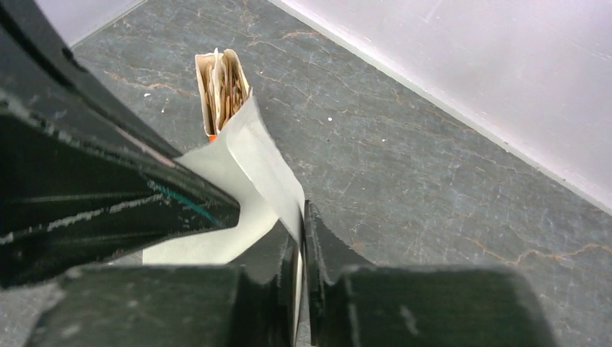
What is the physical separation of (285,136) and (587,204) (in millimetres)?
502

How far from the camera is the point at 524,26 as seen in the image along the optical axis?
0.413m

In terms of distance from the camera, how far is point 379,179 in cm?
50.0

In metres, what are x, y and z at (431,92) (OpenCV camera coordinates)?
(0.232, -0.150, 0.569)

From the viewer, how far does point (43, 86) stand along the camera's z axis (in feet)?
0.255

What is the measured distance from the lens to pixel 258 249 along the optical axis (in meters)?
0.090

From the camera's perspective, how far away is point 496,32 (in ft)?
1.443

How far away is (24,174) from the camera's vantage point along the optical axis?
0.086 metres

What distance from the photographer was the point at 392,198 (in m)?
0.488

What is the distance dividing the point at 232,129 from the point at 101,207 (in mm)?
53

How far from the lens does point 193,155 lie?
0.391 ft

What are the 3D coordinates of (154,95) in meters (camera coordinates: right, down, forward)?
(-0.264, -0.138, 0.545)

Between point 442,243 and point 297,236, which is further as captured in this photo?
point 442,243

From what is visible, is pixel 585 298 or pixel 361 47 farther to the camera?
pixel 361 47

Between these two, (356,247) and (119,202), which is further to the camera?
(356,247)

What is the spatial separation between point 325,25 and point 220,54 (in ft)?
0.923

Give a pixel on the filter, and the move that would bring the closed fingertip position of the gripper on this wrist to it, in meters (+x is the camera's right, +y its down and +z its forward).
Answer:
[262,165], offset (-0.016, -0.021, -0.018)

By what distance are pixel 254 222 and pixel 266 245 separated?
53 mm
